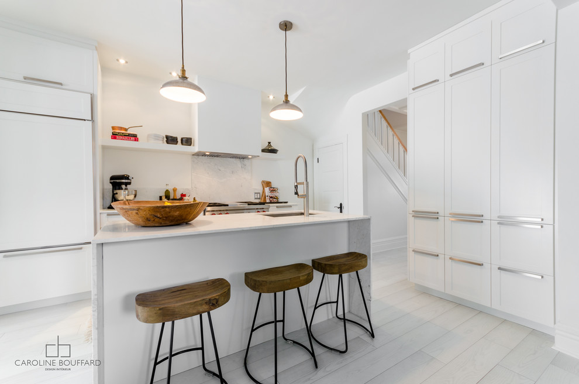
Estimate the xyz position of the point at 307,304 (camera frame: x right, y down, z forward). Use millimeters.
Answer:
(155, 941, 2053)

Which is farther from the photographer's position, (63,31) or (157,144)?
(157,144)

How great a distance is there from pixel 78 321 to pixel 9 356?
0.50m

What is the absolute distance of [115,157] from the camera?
340 centimetres

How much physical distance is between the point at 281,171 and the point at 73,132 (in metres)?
3.18

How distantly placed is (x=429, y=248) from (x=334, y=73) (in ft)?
8.28

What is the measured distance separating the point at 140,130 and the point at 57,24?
138 centimetres

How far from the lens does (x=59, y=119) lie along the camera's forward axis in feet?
8.30

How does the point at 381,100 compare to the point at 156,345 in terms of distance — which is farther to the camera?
the point at 381,100

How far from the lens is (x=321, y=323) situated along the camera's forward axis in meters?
2.12

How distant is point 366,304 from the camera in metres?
2.04

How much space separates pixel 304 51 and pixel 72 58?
8.27ft

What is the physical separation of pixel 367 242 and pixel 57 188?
3.14 metres

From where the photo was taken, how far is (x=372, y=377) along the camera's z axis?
1.47 meters

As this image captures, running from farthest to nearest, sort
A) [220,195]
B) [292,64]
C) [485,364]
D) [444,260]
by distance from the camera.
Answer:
1. [220,195]
2. [292,64]
3. [444,260]
4. [485,364]

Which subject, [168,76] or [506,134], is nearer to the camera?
[506,134]

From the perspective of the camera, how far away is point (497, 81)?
211 cm

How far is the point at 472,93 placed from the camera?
7.44 feet

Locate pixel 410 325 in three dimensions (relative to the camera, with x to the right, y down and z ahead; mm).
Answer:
(1031, 1131, 2076)

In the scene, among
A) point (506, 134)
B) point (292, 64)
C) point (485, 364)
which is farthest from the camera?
point (292, 64)

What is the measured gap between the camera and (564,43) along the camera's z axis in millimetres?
1759

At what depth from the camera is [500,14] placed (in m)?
2.08

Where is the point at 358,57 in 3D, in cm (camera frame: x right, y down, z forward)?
(84, -164, 296)
